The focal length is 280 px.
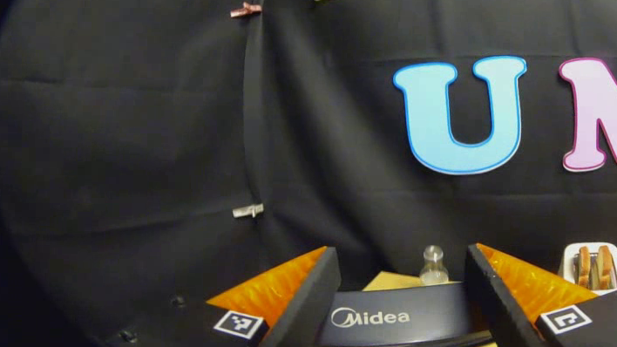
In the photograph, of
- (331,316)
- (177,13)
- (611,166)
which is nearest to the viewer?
(331,316)

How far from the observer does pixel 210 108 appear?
791 mm

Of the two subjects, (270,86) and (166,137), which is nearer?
(166,137)

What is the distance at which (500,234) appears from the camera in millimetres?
554

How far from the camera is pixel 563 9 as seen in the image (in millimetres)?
324

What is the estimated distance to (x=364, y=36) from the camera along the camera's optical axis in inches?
26.45

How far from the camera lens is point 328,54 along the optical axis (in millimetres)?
747

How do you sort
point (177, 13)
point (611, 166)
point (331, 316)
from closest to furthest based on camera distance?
point (331, 316) → point (611, 166) → point (177, 13)

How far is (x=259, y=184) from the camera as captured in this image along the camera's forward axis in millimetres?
902

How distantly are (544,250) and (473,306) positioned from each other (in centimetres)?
63.6

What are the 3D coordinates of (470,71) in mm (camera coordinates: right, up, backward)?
(368, 270, -525)

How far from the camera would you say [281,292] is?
0.114 m

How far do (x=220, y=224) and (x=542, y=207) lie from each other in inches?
34.61

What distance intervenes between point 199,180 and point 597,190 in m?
1.044

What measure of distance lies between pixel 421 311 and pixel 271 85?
2.802 feet

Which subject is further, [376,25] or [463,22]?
[376,25]

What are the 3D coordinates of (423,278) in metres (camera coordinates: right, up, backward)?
(0.231, -0.273, -0.538)

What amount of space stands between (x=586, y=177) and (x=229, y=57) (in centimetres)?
108.7

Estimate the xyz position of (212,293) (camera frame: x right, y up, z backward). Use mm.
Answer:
(-330, -423, -763)

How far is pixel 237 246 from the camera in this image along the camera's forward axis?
2.817 feet

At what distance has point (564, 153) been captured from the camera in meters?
0.425

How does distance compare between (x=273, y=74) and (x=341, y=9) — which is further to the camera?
(x=273, y=74)

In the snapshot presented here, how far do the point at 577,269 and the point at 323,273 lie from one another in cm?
50.1
